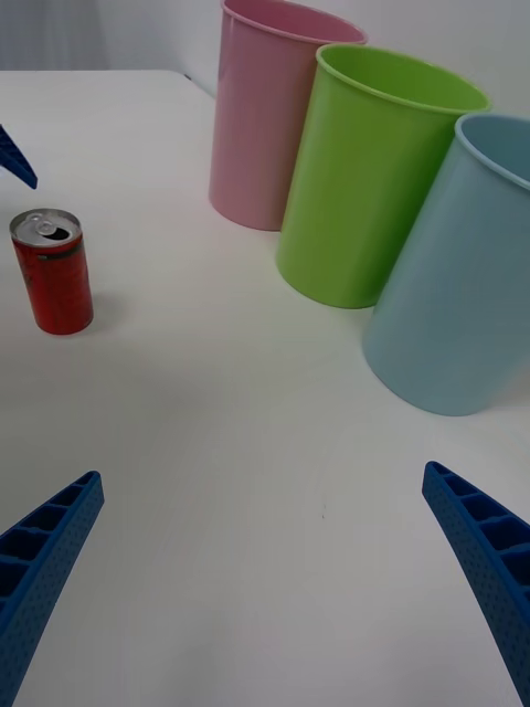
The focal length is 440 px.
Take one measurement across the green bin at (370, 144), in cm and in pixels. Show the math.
True size ≈ 26.6 cm
Edges: (357, 308), (407, 56)
Apparent size = sqrt((407 - 357)^2 + (308 - 56)^2) = 257 px
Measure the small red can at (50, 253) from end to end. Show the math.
True size ≈ 10.6 cm
Edges: (41, 209), (68, 333)
Apparent size = sqrt((68 - 41)^2 + (333 - 209)^2) = 127 px
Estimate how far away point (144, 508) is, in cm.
30.2
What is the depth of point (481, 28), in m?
0.459
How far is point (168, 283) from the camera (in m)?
0.459
